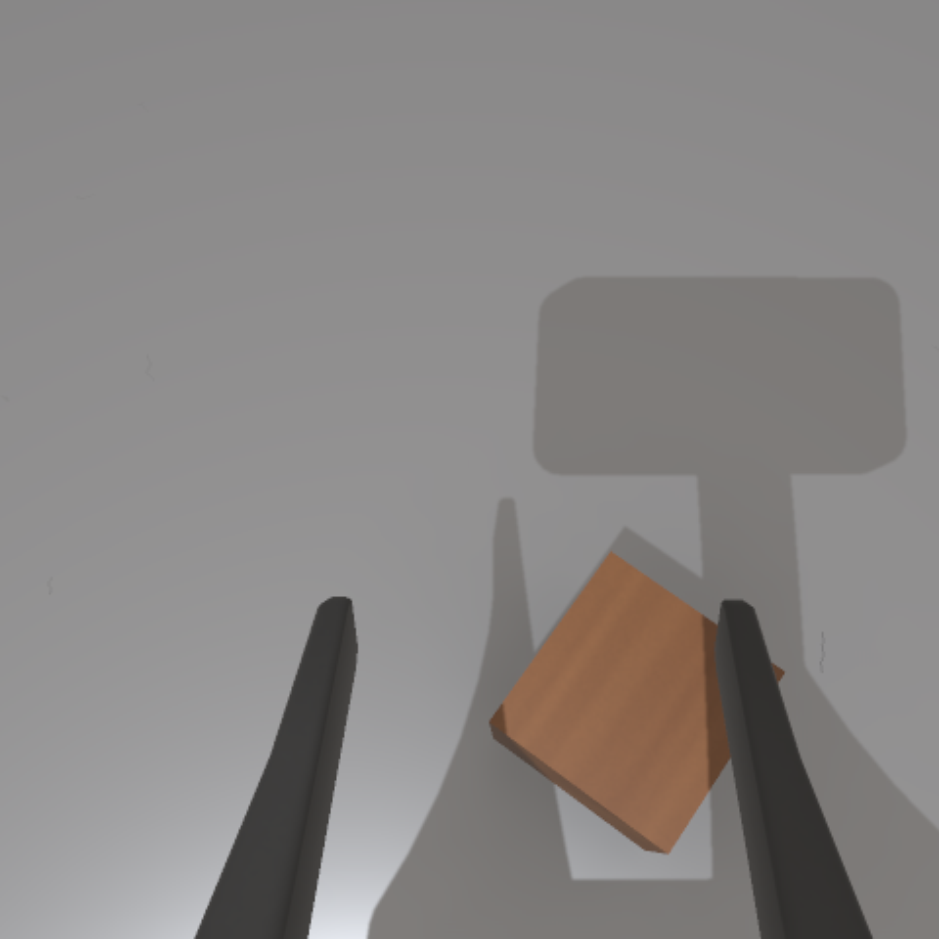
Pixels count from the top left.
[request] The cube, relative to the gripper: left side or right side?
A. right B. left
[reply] A
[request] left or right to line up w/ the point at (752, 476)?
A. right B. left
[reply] A
